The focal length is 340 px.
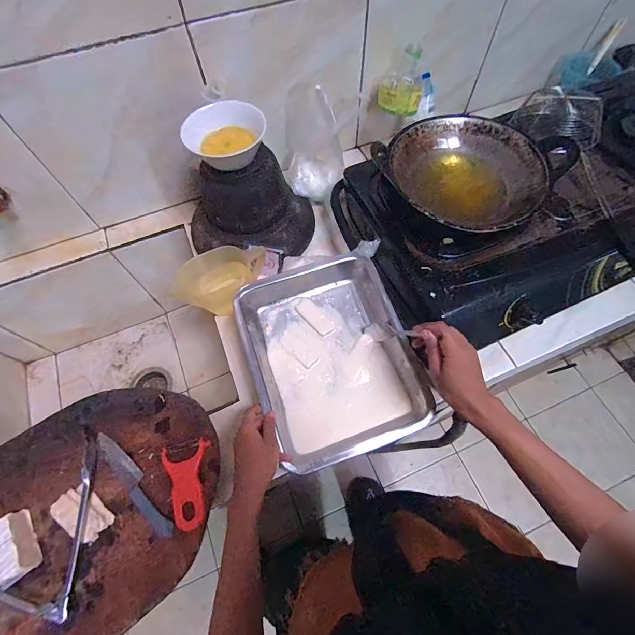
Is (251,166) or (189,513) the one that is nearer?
(189,513)

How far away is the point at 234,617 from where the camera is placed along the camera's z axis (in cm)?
33.1

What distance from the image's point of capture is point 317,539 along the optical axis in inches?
43.14

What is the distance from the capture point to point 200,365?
882mm

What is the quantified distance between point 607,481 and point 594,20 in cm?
135.8

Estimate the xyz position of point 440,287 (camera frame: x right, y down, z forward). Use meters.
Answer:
(0.180, -0.044, 0.497)

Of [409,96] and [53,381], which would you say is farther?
[53,381]

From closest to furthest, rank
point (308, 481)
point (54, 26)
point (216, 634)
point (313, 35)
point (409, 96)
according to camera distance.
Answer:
point (216, 634) → point (54, 26) → point (313, 35) → point (409, 96) → point (308, 481)

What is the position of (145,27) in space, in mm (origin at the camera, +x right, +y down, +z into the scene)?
(-243, -409, 480)

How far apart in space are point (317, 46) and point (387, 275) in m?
0.414

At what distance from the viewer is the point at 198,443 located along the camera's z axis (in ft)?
1.623

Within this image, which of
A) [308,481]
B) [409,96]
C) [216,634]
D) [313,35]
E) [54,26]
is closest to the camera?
[216,634]

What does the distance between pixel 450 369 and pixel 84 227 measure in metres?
0.739

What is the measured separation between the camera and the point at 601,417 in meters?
1.234

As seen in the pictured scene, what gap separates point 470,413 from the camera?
1.362 feet

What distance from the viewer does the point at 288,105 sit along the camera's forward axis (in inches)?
25.47

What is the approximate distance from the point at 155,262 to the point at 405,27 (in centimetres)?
67.5

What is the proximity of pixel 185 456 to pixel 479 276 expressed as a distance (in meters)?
0.503

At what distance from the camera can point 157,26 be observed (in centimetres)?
48.2

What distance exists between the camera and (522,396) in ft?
4.146

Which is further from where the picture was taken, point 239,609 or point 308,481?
point 308,481

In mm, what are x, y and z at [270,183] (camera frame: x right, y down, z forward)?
(-81, -229, 582)

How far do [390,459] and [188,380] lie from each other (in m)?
0.809
